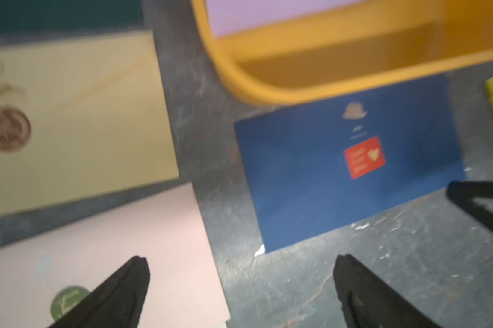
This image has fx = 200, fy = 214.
<question>Compute the distance along the gripper's forward axis from the finger tips to the navy envelope at x=309, y=197.</question>
<answer>~81 mm</answer>
<question>How far do you have to raise or lower the gripper, in its own frame, to point straight at the tan paper envelope at x=87, y=94?</question>
<answer>up: 54 mm</answer>
<question>Please estimate the fingertips' distance from the pink envelope at x=9, y=282.</question>
<answer>~178 mm</answer>
<question>Is the target, the navy envelope at x=309, y=197, left or right of where the fingers are?</question>
<answer>right</answer>
<question>Would a 220 mm advance of the TCP along its approach vector fall short of the tan paper envelope at x=87, y=94?</question>
<answer>no</answer>
<question>how much left or right till im lined up with the tan paper envelope at x=87, y=94</question>
<answer>left: 116 mm</answer>
